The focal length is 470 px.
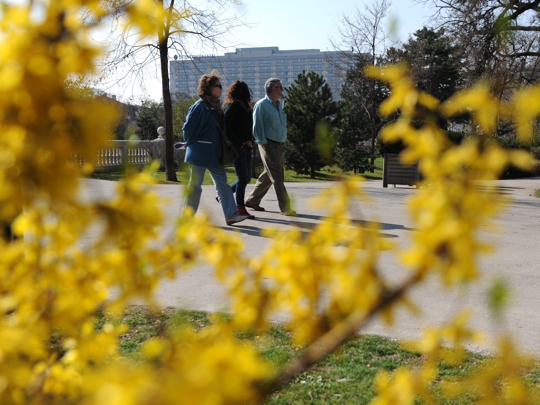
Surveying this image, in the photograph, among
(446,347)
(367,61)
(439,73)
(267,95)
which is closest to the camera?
(446,347)

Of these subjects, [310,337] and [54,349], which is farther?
[54,349]

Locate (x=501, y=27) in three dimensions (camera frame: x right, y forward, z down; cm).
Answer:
(48, 98, -36)

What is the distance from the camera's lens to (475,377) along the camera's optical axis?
0.93 meters

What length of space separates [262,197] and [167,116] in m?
8.94

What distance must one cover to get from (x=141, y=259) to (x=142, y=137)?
40916 mm

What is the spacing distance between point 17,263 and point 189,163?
180 inches

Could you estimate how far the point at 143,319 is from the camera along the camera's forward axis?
3.09 metres

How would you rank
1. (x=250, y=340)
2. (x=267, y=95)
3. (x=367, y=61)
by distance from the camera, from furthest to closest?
(x=367, y=61)
(x=267, y=95)
(x=250, y=340)

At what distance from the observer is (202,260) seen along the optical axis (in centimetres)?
118

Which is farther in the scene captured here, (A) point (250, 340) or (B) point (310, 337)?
(A) point (250, 340)

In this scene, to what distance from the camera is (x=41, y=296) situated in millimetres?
962

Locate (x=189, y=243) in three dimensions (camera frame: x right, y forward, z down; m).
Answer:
(-0.19, 1.14, 0.10)

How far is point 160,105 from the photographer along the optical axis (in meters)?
46.8

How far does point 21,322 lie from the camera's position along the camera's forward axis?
92 cm

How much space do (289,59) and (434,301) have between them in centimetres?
453

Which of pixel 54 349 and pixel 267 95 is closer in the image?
pixel 54 349

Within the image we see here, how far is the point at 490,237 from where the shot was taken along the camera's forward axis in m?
5.67

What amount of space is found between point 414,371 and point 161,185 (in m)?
12.0

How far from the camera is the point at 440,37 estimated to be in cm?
3042

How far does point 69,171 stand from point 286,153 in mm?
20212

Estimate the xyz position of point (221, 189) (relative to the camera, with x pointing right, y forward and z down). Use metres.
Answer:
(-0.60, 5.95, -0.16)

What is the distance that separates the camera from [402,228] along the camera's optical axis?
629 centimetres
